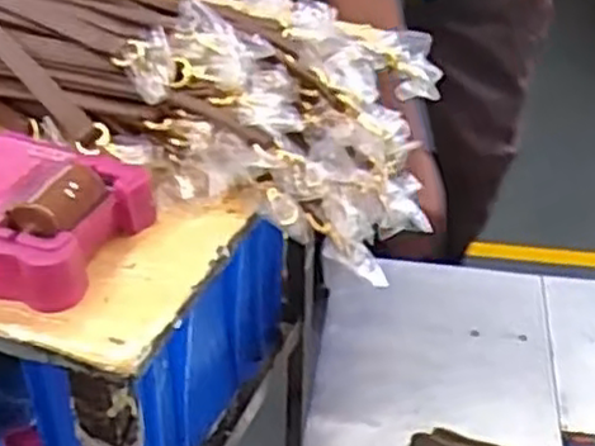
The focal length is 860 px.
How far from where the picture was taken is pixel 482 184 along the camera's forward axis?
1.385 m

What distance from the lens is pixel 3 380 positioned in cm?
83.5

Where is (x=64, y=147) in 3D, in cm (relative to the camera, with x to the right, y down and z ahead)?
(-14.4, -4.6, 55.4)

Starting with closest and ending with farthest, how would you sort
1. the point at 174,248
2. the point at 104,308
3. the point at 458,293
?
the point at 104,308 → the point at 174,248 → the point at 458,293

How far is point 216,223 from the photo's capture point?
548mm

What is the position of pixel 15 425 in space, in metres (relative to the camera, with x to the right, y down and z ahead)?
(-0.271, 0.196, 0.836)

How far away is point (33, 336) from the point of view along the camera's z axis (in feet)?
1.514

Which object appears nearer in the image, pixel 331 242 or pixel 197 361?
pixel 331 242

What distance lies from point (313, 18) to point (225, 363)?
13.91 inches

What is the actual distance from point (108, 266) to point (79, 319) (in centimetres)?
5.0

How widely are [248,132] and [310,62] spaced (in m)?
0.117

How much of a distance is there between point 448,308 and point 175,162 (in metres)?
0.332

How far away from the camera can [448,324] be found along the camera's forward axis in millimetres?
778

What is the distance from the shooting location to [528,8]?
4.065 ft

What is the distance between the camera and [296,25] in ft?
2.414

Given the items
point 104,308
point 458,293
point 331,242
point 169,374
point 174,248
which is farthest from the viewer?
point 458,293

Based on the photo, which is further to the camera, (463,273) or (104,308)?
(463,273)

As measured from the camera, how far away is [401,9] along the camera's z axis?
1.114 metres

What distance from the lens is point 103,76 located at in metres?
0.601

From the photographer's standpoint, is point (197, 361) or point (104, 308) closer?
point (104, 308)

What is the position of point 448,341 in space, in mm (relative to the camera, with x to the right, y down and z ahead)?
(136, 107, 763)

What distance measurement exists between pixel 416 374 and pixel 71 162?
358mm

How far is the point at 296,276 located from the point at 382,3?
1.275 feet
